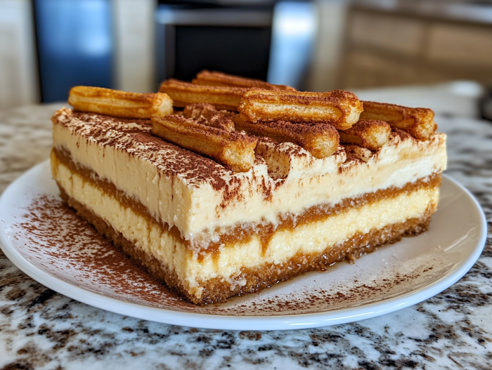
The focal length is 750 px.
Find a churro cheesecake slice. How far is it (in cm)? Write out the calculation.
Pixel: (240, 203)
Opposite edges: (57, 183), (437, 200)
Span in the image = √((437 − 57)² + (200 − 183)²) = 380 px
True span ≈ 14.5 cm
Depth = focal length × true span ÷ span in the image = 750 × 14.5 ÷ 380 = 28.6 cm
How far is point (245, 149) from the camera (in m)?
0.26
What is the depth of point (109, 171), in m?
0.30
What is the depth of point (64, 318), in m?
0.25
